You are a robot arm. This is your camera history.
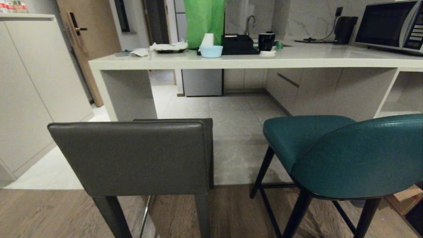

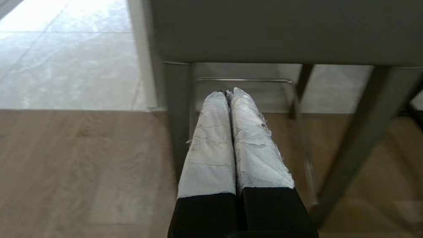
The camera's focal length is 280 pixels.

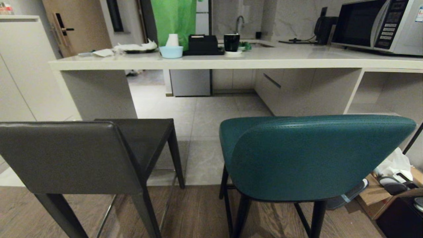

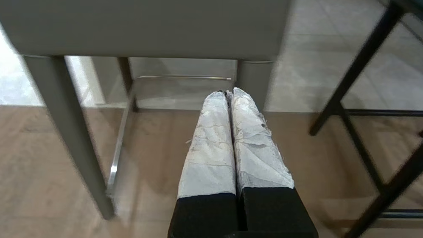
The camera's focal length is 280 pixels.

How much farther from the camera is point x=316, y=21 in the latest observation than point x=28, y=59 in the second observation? 32.8 cm.
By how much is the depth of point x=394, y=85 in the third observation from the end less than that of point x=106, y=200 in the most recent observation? 28.4 cm.
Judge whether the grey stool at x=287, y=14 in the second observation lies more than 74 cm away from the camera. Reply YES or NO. NO.
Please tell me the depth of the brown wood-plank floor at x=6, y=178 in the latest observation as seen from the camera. Approx. 82.8 cm.
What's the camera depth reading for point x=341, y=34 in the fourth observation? Approx. 150.8 cm.
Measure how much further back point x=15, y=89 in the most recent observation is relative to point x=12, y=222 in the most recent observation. Approx. 36.9 cm.
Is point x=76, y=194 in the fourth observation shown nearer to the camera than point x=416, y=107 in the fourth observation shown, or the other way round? Point x=76, y=194 in the fourth observation shown.
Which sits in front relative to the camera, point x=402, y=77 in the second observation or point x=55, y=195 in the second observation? Point x=402, y=77 in the second observation.
